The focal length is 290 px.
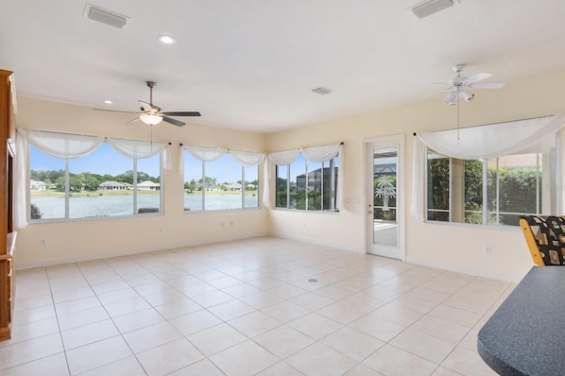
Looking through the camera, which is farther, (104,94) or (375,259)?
(375,259)

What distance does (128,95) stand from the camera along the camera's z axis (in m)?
4.68

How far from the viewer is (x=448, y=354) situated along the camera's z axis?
8.13 feet

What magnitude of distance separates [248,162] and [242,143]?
1.77ft

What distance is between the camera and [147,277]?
443 centimetres

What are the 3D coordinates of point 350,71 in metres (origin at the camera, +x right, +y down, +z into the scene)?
(0.85, -1.48, 3.75)

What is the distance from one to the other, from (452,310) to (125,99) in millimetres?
5583

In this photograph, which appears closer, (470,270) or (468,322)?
(468,322)

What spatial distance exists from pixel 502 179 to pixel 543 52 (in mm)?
1800

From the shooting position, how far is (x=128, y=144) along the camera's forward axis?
581 centimetres

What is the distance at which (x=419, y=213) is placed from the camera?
16.7 ft

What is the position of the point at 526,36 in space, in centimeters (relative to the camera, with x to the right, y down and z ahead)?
(238, -148, 292)

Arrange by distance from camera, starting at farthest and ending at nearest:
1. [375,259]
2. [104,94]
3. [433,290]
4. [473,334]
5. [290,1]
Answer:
1. [375,259]
2. [104,94]
3. [433,290]
4. [473,334]
5. [290,1]

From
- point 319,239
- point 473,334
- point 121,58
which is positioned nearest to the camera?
point 473,334

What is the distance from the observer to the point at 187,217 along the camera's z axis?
6.68 m

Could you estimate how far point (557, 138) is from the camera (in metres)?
3.94

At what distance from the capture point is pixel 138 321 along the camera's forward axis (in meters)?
3.02

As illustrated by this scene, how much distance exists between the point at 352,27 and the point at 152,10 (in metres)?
1.77

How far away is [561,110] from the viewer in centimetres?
389

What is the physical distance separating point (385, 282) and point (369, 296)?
0.67 m

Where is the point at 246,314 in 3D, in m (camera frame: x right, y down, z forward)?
(-0.40, 1.38, 3.23)

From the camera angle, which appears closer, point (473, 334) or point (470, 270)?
point (473, 334)

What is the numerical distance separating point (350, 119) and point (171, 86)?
3636mm
